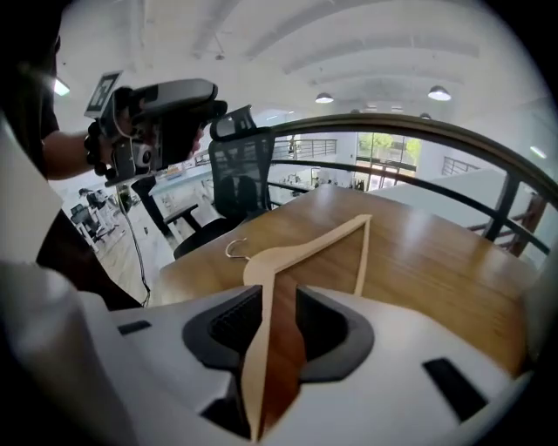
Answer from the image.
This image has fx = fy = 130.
Find the distance between the surface at <209, 287> and the surface at <274, 237>. A rough figure will do.
6in

What's the distance to the surface at <280, 287> from the camera position? A rough figure will do.
7in

Say the depth of the surface at <210, 246>. A rough figure will do.
10in

What's the z-distance of the surface at <209, 287> from the camera? A rough figure will do.
7in

